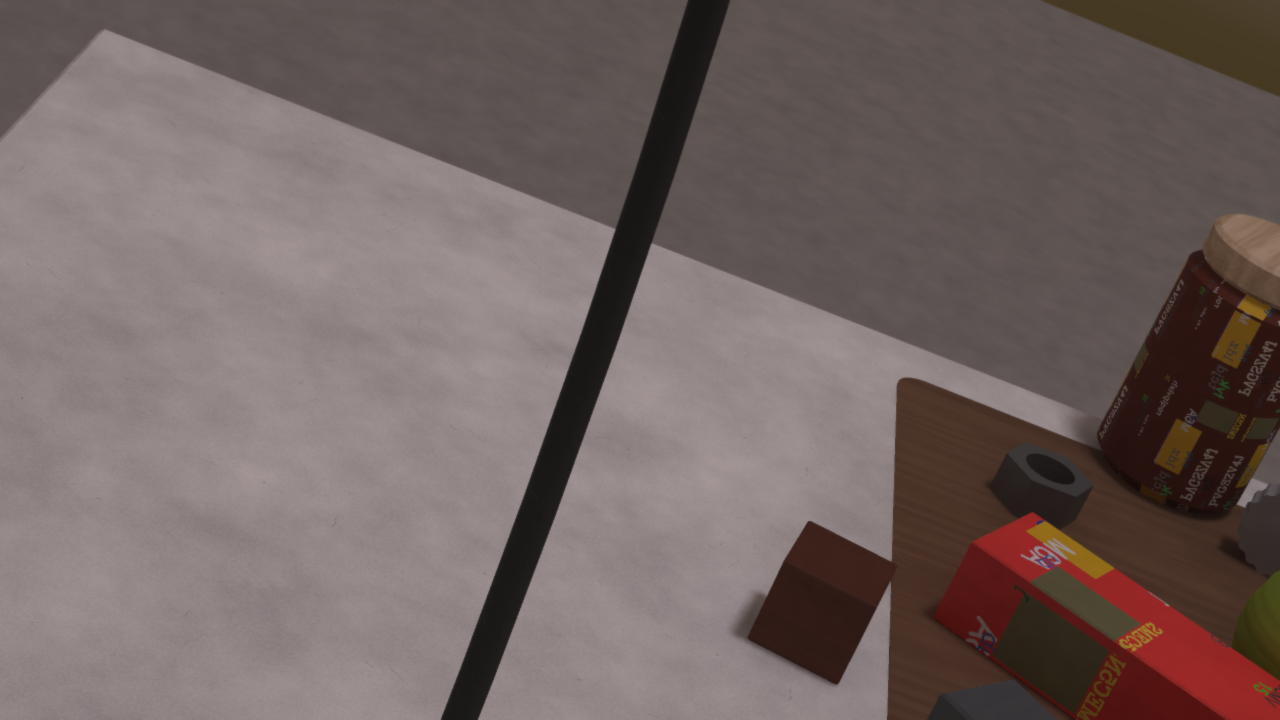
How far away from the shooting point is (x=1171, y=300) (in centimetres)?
103.6

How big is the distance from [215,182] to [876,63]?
368.5 centimetres

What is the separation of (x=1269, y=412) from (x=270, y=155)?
41.3cm

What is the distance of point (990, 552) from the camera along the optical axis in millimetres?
876

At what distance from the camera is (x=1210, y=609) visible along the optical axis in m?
0.981

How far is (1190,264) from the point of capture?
1.029m

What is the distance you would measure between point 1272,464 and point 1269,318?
273.8cm

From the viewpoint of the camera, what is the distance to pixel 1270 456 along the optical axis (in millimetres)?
3682

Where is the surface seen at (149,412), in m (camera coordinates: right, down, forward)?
(-0.158, 0.017, 0.822)

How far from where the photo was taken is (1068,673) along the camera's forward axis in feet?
2.843

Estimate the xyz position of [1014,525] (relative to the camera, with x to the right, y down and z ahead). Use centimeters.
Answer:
(13.2, 5.8, 90.1)

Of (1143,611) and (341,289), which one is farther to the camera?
(341,289)

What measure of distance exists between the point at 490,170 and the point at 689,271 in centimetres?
247.8

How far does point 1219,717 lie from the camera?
83.8cm

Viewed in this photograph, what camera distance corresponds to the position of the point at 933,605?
90.2 cm

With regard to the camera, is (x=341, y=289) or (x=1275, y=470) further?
(x=1275, y=470)

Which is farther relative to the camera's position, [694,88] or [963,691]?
[963,691]
